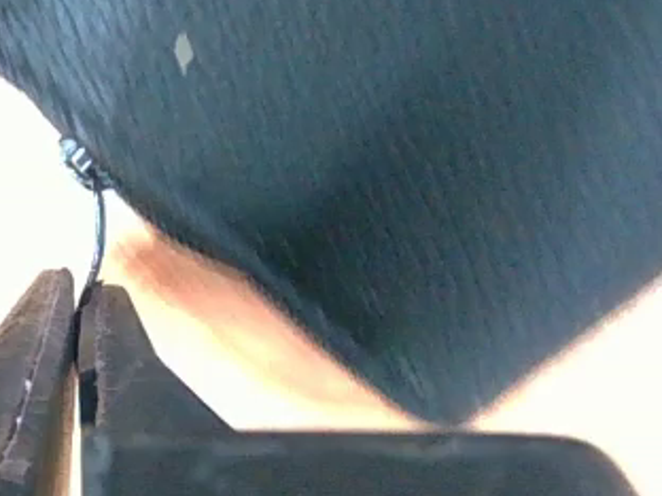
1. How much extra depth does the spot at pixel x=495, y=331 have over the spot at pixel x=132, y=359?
34 millimetres
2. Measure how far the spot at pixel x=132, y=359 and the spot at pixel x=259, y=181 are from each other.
38 millimetres
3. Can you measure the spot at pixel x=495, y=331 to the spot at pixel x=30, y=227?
78 millimetres
